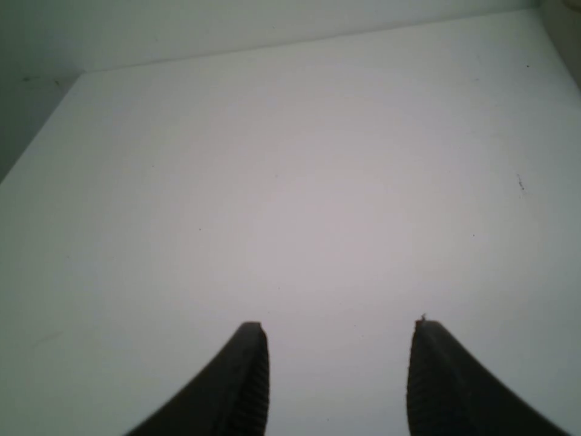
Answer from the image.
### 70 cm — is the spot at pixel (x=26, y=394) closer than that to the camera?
Yes.

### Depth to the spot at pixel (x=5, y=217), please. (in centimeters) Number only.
42.2

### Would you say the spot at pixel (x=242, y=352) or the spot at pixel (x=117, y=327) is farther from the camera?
spot at pixel (x=117, y=327)

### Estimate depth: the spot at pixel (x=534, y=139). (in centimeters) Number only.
36.9

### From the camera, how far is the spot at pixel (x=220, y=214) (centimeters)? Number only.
37.5

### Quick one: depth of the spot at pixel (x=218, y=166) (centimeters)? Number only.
41.9

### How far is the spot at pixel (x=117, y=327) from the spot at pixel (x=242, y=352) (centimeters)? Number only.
23.9

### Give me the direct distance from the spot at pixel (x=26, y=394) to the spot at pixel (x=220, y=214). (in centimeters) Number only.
15.3

